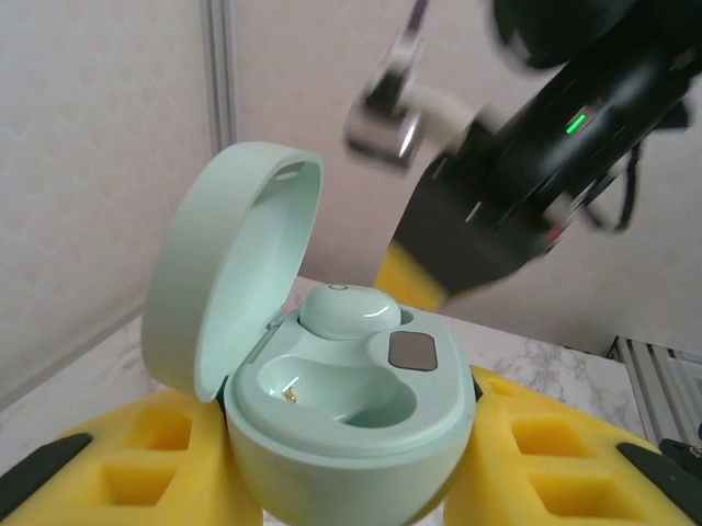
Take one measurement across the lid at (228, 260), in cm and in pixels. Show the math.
True span ≈ 4.2 cm
Edge pixels: (174, 388), (278, 145)
Span in the image = sqrt((278 - 174)^2 + (388 - 145)^2) = 264 px
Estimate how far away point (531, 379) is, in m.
0.59
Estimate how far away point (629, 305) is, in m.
0.67
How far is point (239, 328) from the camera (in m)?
0.09
